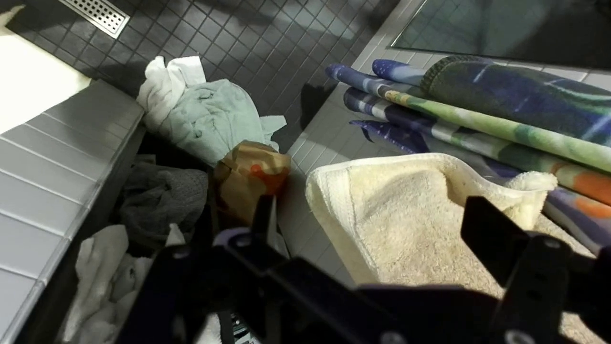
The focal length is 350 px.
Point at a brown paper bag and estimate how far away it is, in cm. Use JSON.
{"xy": [253, 168], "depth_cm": 89.8}
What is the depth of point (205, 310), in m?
0.11
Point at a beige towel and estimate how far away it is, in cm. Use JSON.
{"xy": [387, 201], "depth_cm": 33.8}
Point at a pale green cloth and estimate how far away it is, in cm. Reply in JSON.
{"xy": [213, 120], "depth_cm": 104.0}
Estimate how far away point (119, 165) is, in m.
0.63
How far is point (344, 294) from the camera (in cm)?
8.5
